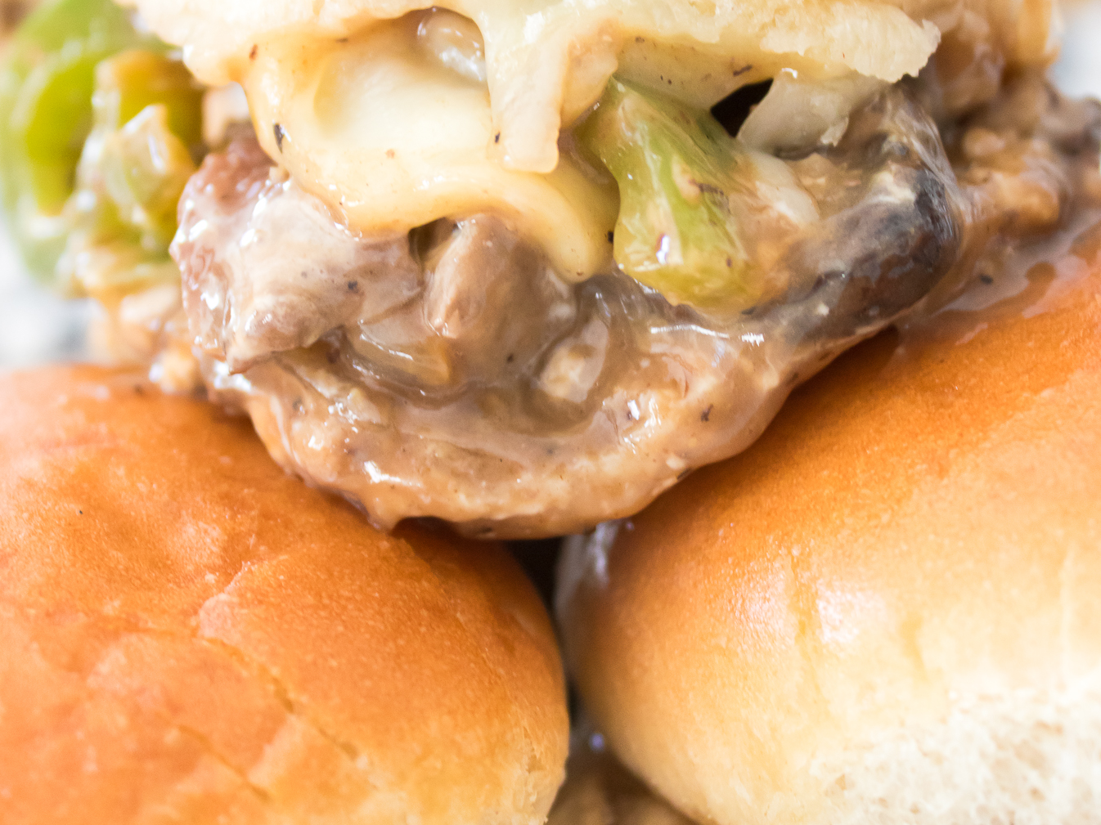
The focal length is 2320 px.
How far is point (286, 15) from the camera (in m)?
0.143
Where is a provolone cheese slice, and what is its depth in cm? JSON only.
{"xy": [415, 145], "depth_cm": 14.1}
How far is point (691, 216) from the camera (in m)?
0.139
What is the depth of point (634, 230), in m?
0.141
